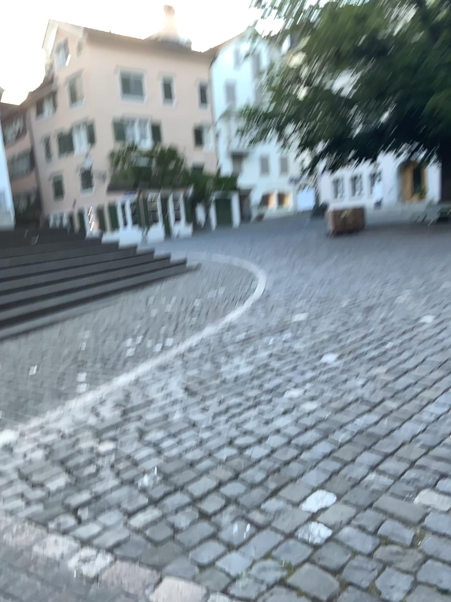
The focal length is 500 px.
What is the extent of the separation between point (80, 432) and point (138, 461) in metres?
0.64

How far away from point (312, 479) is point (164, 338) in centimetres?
268

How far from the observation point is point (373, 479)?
2395mm

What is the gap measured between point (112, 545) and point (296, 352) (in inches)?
103

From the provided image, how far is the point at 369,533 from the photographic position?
2006 mm

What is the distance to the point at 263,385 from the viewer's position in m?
3.73

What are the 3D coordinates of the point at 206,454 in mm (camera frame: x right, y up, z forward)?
(-100, -896, 2805)

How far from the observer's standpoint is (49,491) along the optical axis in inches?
101

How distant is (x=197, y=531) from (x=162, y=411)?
4.46 ft

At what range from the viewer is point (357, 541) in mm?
1974

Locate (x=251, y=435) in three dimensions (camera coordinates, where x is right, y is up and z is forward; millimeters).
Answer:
(161, -840, 2982)

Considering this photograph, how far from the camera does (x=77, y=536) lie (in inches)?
84.6

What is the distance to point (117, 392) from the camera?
3832 millimetres

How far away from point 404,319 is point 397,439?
2299mm

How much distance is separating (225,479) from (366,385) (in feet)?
4.76

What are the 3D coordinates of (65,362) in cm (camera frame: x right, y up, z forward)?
(-144, -62, 454)

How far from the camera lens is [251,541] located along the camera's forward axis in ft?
6.74

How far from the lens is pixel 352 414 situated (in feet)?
10.3
